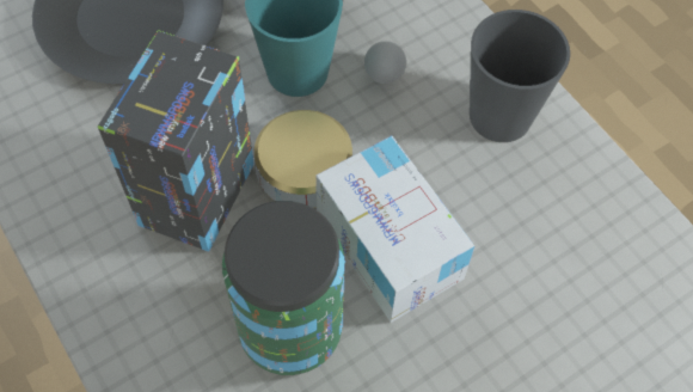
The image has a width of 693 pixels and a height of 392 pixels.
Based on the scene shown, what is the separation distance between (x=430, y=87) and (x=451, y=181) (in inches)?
4.01

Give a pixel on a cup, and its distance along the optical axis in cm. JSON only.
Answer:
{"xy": [514, 61], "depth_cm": 80.7}

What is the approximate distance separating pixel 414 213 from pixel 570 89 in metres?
1.153

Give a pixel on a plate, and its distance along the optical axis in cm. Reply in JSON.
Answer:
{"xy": [123, 5], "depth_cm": 88.2}

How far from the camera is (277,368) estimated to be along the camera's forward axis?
27.33 inches

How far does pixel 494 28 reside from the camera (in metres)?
0.768

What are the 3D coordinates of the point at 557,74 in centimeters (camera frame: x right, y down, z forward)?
(17.8, -10.3, 75.4)

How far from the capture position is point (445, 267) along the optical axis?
2.284 feet

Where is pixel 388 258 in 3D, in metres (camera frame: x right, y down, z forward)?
(0.033, 0.048, 0.689)

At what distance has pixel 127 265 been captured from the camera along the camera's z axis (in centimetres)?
75.5

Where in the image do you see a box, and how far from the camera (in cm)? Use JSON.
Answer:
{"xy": [181, 139], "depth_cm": 62.9}

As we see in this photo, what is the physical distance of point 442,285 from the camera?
2.400 feet

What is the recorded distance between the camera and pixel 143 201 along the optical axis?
72.0 cm

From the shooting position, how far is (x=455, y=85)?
84.7 centimetres

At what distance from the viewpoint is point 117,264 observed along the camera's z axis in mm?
756
